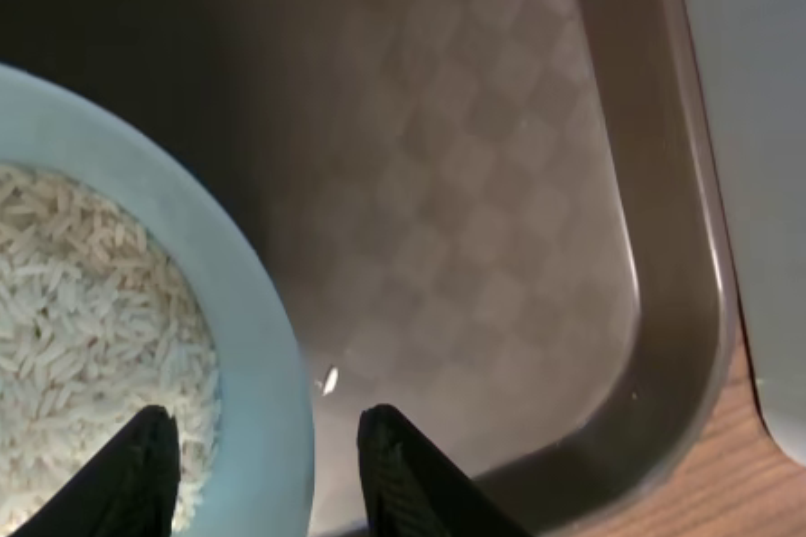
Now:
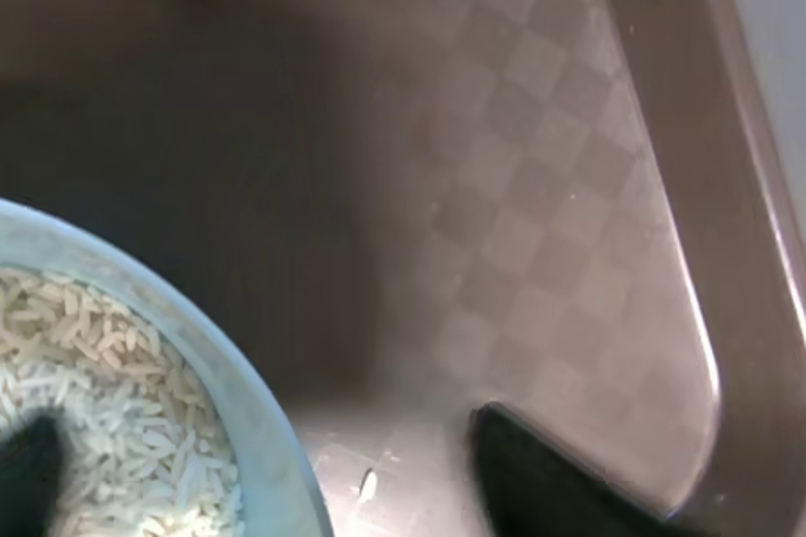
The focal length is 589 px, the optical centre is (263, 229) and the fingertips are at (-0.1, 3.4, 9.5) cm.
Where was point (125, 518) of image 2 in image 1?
[113, 394]
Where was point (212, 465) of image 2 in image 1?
[192, 351]
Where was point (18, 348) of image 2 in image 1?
[13, 239]
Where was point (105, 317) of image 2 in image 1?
[95, 214]
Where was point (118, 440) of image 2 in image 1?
[107, 325]
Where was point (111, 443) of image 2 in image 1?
[100, 328]
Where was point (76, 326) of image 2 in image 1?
[67, 221]
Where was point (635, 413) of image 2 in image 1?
[566, 324]
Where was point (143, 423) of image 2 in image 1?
[130, 312]
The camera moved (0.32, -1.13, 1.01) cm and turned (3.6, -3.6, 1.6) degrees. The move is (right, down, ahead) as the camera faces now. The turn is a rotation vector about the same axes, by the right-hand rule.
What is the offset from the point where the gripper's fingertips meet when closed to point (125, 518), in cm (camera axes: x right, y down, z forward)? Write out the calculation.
In image 1: (113, 394)
Lens distortion: small
With the camera's turn undone = (113, 394) rotated by (-3.6, 3.6, -1.6) degrees = (154, 436)
Disparity in y = 436 − 518 = -82 px
Pixels from centre = 436 − 229 = 207 px
Depth = (focal length × move down − pixels from centre × move ahead) / disparity = (589 × (-1.13) − 207 × 1.01) / (-82) = (-665.57 − 209.07) / (-82) = -874.64 / (-82) = 10.7 cm
Right of the camera = (x − centre x) × depth / focal length = (125 − 263) × 10.7 / 589 = -2.5 cm
Down from the camera = (y − centre y) × depth / focal length = (518 − 229) × 10.7 / 589 = 5.3 cm
From the fingertips = (right, down, depth) − fingertips = (-2.5, 5.3, 10.7) − (-0.1, 3.4, 9.5) = (-2.4, 1.9, 1.2) cm
Is that point where the fingertips would close? no
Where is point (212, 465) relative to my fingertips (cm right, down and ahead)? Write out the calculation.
In image 1: (192, 351)
Lens distortion: small
With the camera's turn undone = (192, 351) rotated by (-3.6, 3.6, -1.6) degrees = (233, 391)
Disparity in y = 391 − 465 = -74 px
Pixels from centre = 391 − 229 = 162 px
Depth = (focal length × move down − pixels from centre × move ahead) / disparity = (589 × (-1.13) − 162 × 1.01) / (-74) = (-665.57 − 163.62) / (-74) = -829.19 / (-74) = 11.2 cm
Right of the camera = (x − centre x) × depth / focal length = (212 − 263) × 11.2 / 589 = -1.0 cm
Down from the camera = (y − centre y) × depth / focal length = (465 − 229) × 11.2 / 589 = 4.5 cm
From the fingertips = (right, down, depth) − fingertips = (-1.0, 4.5, 11.2) − (-0.1, 3.4, 9.5) = (-0.9, 1.1, 1.7) cm
Is that point where the fingertips would close? maybe
